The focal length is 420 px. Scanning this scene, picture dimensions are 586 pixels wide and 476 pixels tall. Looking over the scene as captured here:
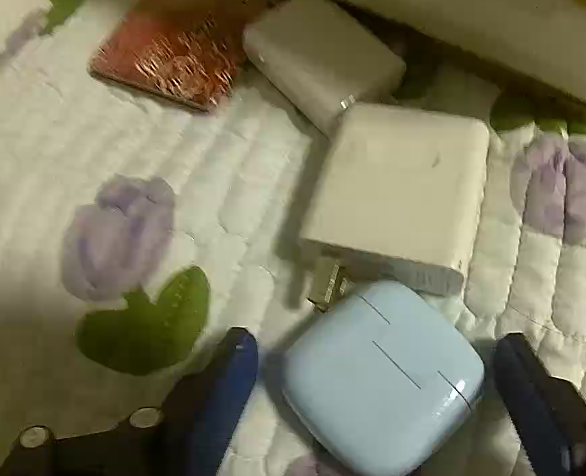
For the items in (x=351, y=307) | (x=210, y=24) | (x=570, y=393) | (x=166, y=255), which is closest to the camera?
(x=570, y=393)

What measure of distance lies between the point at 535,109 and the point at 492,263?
65 mm

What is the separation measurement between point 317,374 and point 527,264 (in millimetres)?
70

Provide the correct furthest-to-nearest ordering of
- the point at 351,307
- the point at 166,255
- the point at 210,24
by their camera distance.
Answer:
the point at 210,24
the point at 166,255
the point at 351,307

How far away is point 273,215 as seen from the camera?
0.133 meters

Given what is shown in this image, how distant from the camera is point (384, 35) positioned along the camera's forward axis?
150 millimetres

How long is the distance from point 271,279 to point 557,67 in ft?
0.390

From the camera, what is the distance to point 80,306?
12.8 cm

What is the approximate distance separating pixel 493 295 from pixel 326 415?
59 millimetres

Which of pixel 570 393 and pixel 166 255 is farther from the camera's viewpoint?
pixel 166 255

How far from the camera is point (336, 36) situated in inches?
5.50

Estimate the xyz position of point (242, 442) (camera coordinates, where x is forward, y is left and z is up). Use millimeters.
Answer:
(117, 18, -62)

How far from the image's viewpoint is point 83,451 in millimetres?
73

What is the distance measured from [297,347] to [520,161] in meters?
0.095

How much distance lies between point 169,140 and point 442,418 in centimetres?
12.6

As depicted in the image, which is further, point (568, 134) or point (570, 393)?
point (568, 134)

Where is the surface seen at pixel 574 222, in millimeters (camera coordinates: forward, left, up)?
(111, -89, 5)

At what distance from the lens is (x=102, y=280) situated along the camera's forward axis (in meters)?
0.131

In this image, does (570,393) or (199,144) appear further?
(199,144)

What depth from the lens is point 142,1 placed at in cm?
16.9

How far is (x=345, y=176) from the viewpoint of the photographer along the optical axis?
118mm

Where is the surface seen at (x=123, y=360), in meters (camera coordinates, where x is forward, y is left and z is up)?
(0.123, 0.056, -0.038)

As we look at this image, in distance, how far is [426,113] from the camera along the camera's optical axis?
0.393 ft
